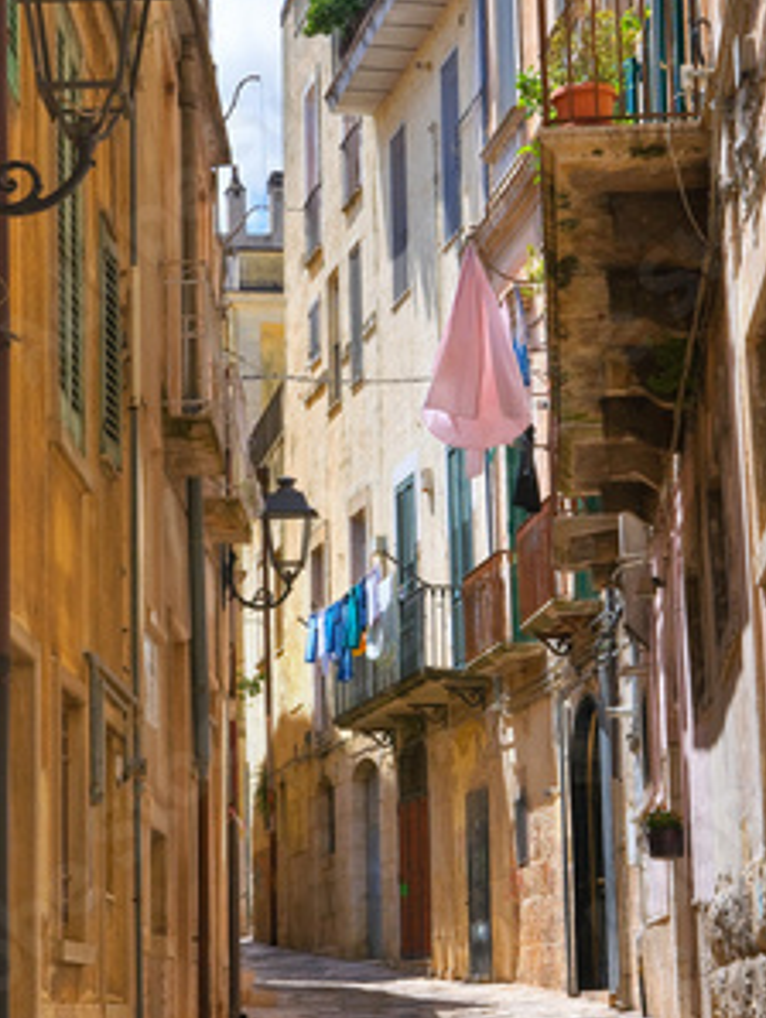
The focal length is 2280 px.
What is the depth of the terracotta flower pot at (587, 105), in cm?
1261.7
